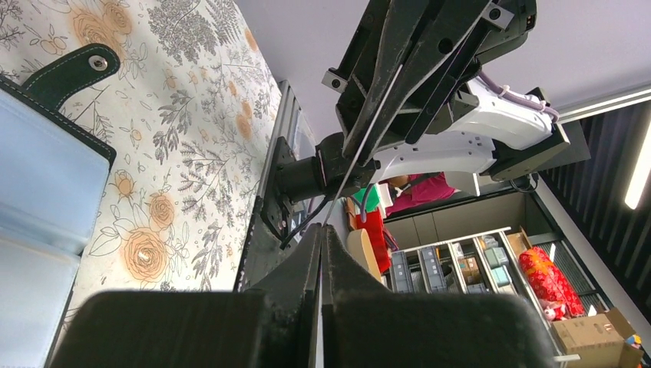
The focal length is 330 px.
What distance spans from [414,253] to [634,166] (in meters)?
2.52

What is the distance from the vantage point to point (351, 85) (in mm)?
217

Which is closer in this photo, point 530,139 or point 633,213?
point 530,139

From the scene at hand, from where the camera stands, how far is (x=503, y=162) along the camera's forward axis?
486 millimetres

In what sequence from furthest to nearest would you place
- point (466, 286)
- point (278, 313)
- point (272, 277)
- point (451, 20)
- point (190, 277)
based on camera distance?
point (466, 286) > point (190, 277) > point (451, 20) > point (272, 277) > point (278, 313)

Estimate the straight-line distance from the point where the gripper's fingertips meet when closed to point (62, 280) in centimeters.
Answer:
14.6

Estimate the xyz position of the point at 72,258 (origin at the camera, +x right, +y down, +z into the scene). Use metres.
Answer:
(-0.143, 0.040, 0.183)

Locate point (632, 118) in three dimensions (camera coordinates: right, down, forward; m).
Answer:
(2.750, -0.623, 2.945)

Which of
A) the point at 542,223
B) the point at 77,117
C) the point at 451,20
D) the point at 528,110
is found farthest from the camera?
the point at 542,223

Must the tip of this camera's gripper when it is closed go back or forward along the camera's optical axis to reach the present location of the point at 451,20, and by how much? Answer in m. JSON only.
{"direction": "forward", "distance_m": 0.026}

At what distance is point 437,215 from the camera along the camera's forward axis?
5101 mm

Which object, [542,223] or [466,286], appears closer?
[466,286]

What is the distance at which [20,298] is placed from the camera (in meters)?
0.16

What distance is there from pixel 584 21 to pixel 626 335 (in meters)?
3.37

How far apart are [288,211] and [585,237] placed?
491.8 cm

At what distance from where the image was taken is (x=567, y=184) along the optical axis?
4313mm

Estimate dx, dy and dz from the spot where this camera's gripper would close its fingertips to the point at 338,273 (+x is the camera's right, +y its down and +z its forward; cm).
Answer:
(0.5, 0.4, -6.1)

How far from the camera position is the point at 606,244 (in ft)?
12.39

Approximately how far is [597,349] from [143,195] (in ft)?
12.47

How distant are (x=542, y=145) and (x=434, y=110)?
321 mm

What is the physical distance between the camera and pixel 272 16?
651mm

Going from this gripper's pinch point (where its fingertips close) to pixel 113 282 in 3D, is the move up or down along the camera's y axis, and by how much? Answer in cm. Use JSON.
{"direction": "down", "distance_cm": 4.4}

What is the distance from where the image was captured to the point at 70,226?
0.18m

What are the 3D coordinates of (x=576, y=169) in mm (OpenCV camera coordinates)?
(3062, -217, 4003)

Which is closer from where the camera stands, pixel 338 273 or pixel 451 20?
pixel 338 273

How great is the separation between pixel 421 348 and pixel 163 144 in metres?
0.32

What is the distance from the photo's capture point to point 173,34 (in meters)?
0.36
